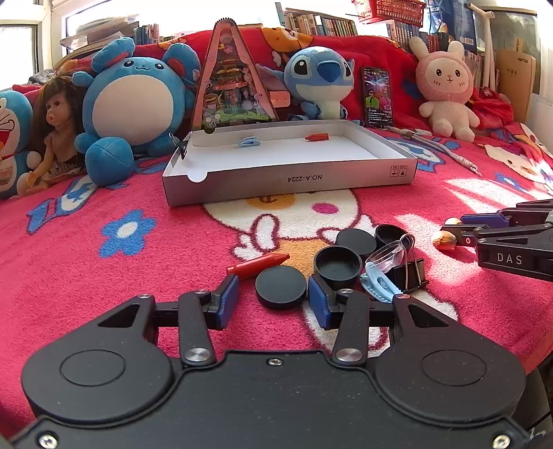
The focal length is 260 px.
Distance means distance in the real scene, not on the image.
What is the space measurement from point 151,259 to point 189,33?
0.518 meters

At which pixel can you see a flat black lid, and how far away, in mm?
[281,287], 158 mm

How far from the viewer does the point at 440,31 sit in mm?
518

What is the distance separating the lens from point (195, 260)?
19.2 centimetres

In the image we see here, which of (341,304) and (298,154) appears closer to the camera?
(341,304)

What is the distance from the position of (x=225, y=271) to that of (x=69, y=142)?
0.453 metres

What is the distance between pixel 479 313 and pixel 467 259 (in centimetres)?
6.3

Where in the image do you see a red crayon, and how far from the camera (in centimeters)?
(316, 137), 44.5 centimeters

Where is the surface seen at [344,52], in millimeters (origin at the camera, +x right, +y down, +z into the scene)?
(169, -403, 519)

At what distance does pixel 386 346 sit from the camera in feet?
0.401

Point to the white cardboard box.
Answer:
(290, 180)

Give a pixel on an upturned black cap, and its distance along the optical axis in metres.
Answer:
[338,267], 0.165 metres

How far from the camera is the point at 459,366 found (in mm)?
45

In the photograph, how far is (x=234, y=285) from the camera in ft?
0.439

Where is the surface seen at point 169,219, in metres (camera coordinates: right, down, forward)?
(-0.105, 0.002, 0.243)

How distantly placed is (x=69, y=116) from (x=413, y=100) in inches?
31.67

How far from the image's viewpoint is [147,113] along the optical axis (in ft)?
1.205

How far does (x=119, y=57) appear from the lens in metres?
0.330

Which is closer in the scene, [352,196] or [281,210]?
[281,210]

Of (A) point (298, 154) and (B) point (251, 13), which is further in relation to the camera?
(B) point (251, 13)

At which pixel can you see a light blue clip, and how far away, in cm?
(249,142), 42.9 cm

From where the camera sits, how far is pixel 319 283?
127 mm
